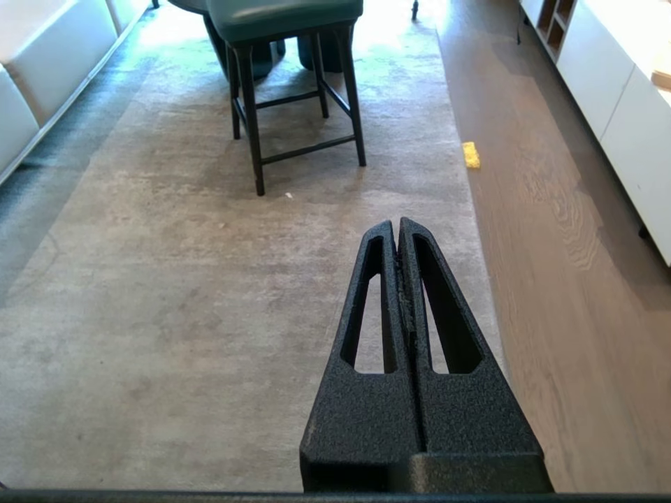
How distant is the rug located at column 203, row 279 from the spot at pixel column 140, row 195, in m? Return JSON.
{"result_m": 0.49}

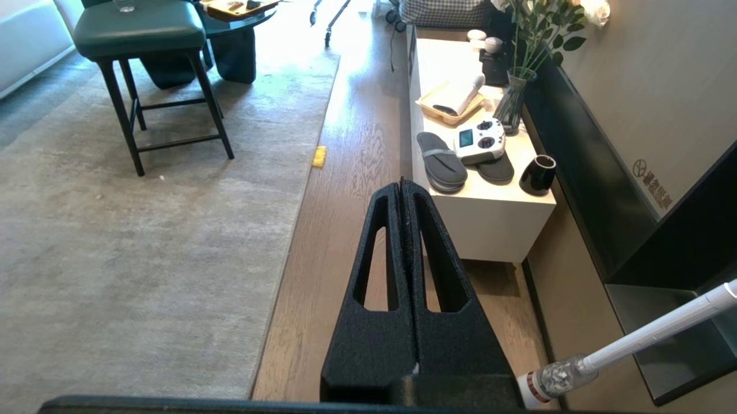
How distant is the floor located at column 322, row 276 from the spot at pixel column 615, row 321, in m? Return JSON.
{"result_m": 0.88}

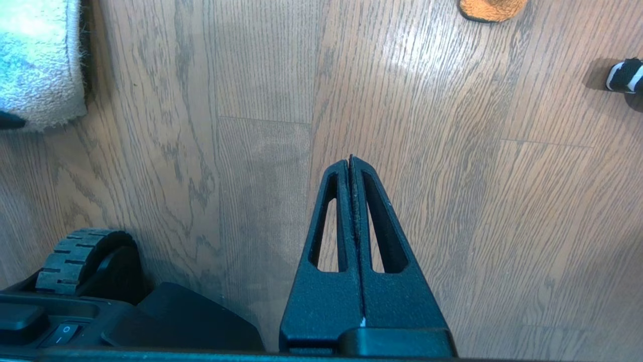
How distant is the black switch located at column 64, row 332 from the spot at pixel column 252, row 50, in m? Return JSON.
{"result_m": 0.38}

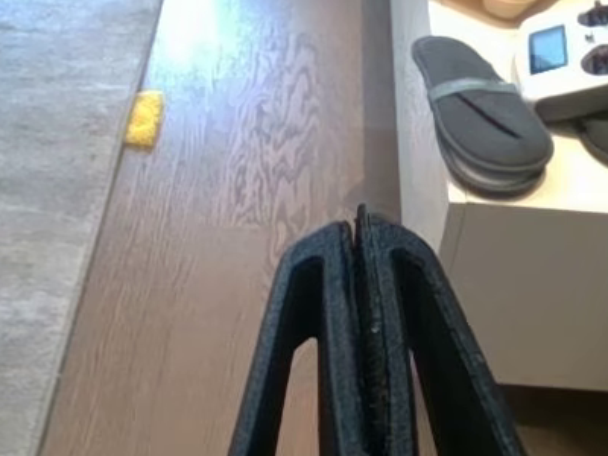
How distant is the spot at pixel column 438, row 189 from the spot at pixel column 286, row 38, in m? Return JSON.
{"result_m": 0.97}

